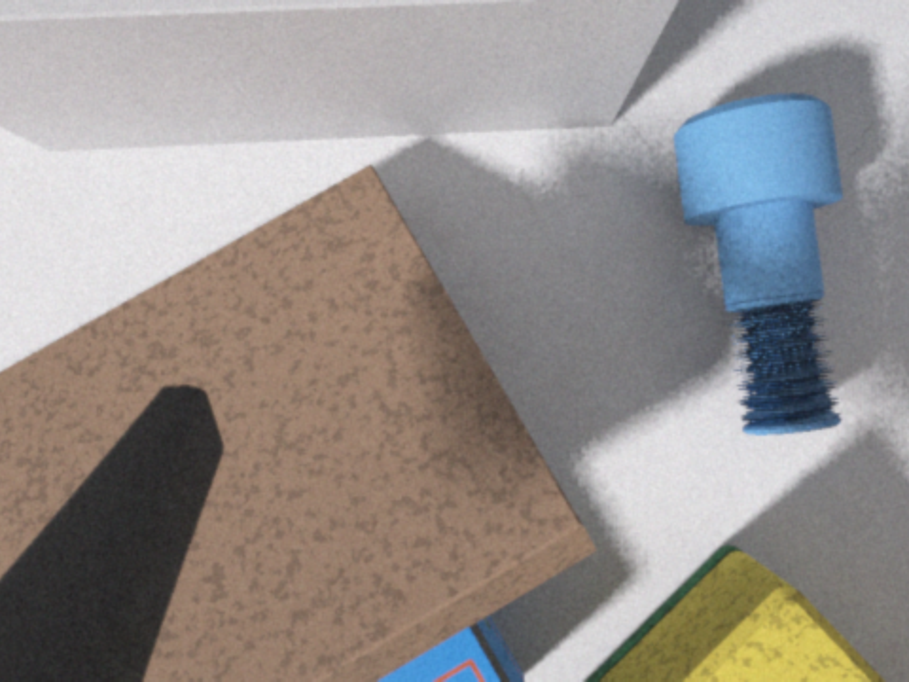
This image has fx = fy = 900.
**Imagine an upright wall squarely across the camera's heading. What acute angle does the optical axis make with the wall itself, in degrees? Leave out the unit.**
2

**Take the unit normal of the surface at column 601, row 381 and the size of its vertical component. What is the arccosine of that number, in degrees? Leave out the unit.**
0

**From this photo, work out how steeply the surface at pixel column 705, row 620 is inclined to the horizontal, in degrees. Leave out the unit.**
90

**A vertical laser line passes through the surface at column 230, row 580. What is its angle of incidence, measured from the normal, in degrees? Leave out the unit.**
30

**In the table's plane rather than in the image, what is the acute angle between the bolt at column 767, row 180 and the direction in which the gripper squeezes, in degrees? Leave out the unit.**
83

